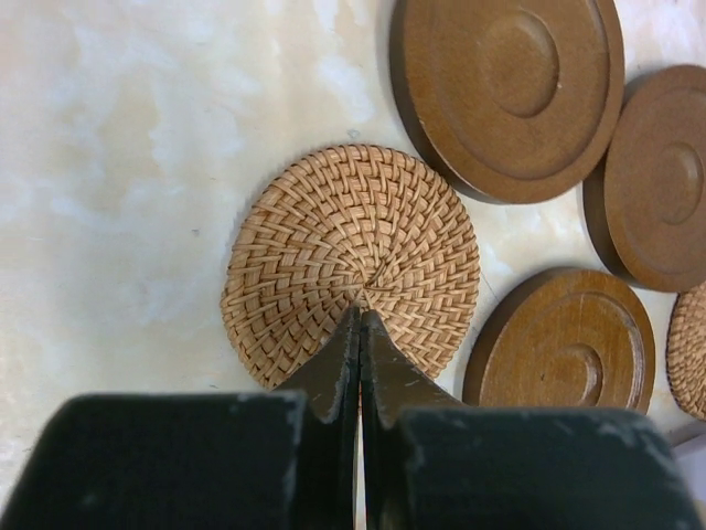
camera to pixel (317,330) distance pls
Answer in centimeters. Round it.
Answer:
That's 15cm.
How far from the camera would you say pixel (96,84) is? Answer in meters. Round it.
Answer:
Looks like 0.12m.
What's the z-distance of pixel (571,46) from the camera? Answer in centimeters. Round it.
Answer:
Somewhere near 17cm.
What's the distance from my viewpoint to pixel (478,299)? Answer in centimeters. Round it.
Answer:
Looks like 18cm.
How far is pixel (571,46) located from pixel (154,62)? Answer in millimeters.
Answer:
Somewhere around 158mm.
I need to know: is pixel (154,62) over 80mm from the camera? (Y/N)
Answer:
Y
